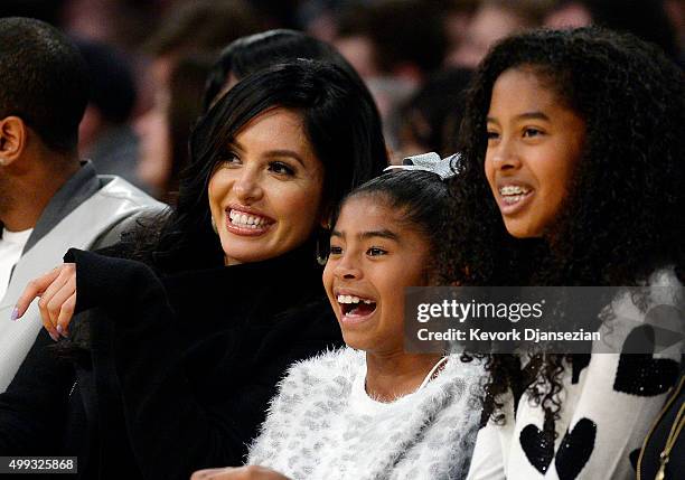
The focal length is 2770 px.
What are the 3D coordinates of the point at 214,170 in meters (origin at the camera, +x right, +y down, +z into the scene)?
(-0.30, -0.16, 6.44)

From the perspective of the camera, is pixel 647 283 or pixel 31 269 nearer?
pixel 647 283

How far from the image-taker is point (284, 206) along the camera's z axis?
6258 mm

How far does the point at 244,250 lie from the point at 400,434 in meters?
1.24

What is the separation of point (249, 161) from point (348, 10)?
5966mm

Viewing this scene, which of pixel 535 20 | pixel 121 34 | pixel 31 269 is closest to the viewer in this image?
pixel 31 269

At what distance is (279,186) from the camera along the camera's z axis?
628 centimetres

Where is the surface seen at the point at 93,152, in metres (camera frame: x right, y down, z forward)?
(-1.04, -0.36, 11.56)

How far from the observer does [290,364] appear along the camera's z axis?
19.5 feet

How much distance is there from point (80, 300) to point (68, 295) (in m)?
0.08

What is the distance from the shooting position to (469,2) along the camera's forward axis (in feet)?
39.7

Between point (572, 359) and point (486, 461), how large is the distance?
1.41 ft

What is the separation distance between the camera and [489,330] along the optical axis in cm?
494

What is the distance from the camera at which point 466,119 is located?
509 centimetres

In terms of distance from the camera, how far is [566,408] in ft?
14.8

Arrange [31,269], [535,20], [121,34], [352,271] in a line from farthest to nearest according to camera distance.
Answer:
[121,34] → [535,20] → [31,269] → [352,271]

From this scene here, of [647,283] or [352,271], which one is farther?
[352,271]

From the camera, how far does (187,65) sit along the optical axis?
9.98m

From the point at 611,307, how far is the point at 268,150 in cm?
199

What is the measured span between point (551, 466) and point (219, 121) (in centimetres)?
213

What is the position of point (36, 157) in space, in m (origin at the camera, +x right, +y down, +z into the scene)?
(-0.82, -0.22, 7.37)

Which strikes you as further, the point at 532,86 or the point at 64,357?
the point at 64,357

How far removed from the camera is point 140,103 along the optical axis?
13203mm
